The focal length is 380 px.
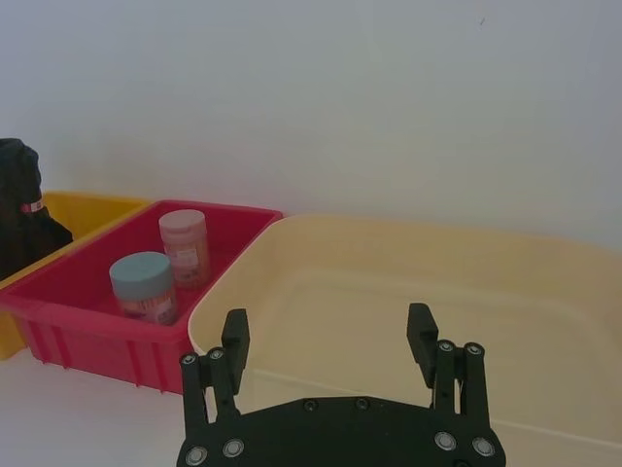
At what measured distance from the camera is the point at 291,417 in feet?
0.353

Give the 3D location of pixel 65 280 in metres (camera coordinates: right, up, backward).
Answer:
(-0.240, -0.046, -0.368)

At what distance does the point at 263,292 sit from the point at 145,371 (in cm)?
13.9

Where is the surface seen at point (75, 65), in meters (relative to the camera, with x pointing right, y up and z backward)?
(-0.296, 0.209, -0.471)

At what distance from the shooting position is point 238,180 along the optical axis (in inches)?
18.89

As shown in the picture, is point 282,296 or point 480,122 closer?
point 480,122

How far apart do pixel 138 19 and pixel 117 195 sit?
0.770 feet

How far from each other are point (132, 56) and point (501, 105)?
407 mm

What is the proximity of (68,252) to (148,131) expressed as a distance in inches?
7.35

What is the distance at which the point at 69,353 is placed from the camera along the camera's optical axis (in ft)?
1.058

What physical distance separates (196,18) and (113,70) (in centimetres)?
13.5

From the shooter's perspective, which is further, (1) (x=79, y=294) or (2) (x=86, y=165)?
(2) (x=86, y=165)

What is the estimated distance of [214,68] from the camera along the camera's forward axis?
0.424 metres

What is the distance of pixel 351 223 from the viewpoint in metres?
0.440

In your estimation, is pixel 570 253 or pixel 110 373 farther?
pixel 570 253

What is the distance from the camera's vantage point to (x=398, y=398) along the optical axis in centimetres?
31.0

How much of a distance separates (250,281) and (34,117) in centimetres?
41.5

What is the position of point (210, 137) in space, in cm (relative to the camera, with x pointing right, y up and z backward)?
(-12.5, 11.7, -46.4)

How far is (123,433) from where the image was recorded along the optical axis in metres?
0.283

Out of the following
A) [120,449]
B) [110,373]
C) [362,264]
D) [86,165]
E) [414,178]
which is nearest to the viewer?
[120,449]

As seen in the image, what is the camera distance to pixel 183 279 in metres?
0.432

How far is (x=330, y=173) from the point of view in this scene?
17.31 inches

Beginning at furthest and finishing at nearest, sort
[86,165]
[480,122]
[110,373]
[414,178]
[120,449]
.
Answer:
[86,165] > [414,178] > [480,122] > [110,373] > [120,449]
